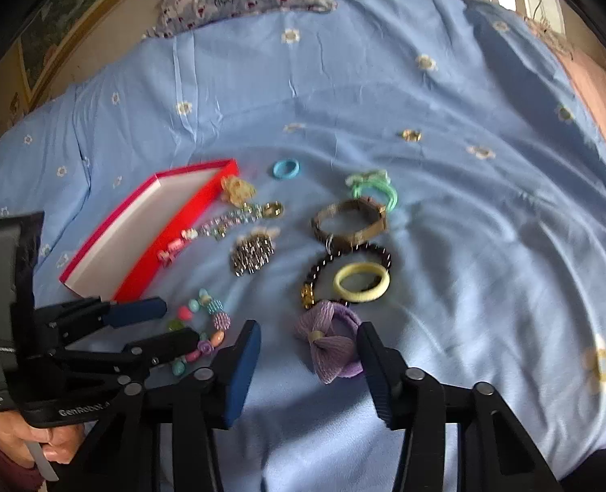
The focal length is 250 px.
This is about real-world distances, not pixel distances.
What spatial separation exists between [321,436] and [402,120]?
17.91 inches

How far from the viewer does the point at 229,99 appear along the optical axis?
52.2 centimetres

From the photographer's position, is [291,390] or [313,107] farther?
[313,107]

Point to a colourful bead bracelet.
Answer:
(205, 329)

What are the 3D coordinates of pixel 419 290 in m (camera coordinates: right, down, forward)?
(0.071, 0.026, 0.138)

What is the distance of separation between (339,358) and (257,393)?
0.051 m

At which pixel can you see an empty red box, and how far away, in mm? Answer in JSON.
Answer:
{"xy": [139, 227], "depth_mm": 330}

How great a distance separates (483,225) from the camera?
0.558 ft

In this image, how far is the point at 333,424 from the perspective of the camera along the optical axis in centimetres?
9.2

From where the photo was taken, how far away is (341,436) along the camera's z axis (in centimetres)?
8.8

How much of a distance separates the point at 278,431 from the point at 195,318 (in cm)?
10.4

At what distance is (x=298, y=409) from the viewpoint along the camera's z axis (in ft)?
0.343

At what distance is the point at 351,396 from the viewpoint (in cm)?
10.1

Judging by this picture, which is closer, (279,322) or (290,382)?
(290,382)

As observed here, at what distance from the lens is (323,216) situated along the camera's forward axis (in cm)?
22.7

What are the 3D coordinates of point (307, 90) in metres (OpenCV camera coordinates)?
(0.008, -0.348, 0.478)

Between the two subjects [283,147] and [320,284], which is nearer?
[320,284]

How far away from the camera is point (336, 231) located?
0.213 meters

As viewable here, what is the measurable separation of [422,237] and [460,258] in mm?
38

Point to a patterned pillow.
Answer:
(241, 1)

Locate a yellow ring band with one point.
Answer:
(362, 282)

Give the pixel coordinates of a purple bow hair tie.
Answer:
[330, 344]
